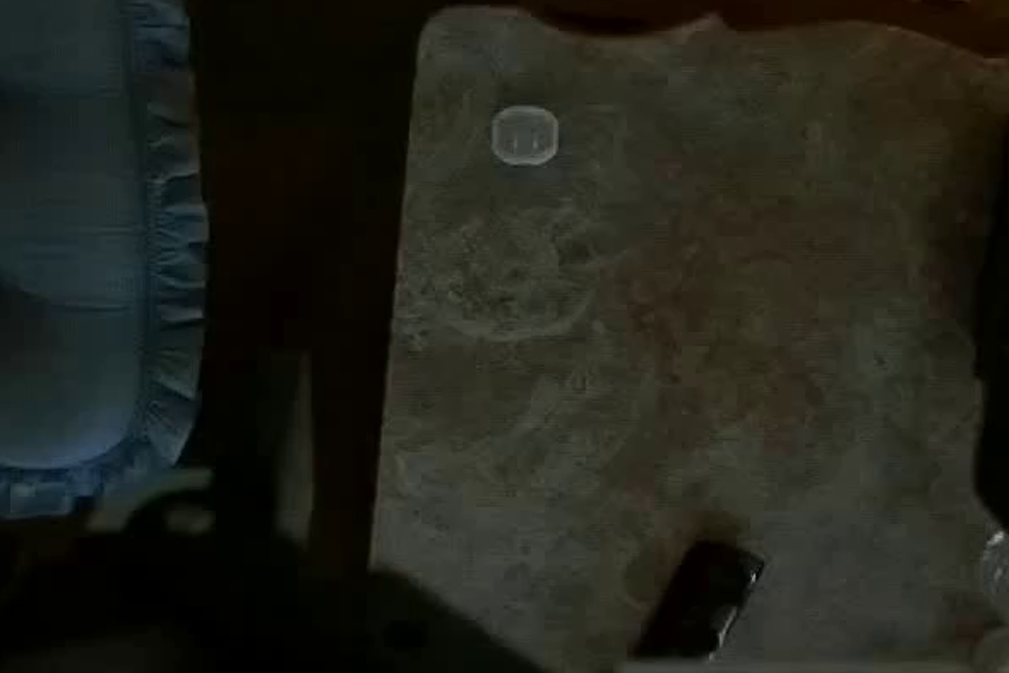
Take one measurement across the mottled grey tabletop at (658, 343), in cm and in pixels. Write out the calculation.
Physical span ≈ 36.0 cm
Edge pixels: (391, 319), (971, 371)
Span in the image = √((971 - 391)² + (371 - 319)²) = 582 px
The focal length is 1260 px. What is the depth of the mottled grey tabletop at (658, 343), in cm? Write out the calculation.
Depth = focal length × physical span / span in the image = 1260 × 36.0 / 582 = 77.9 cm
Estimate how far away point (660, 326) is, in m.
0.784
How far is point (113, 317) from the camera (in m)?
0.932
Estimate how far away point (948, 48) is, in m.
0.730
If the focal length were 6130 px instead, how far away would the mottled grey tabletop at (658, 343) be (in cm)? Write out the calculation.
Depth = focal length × physical span / span in the image = 6130 × 36.0 / 582 = 379.2 cm
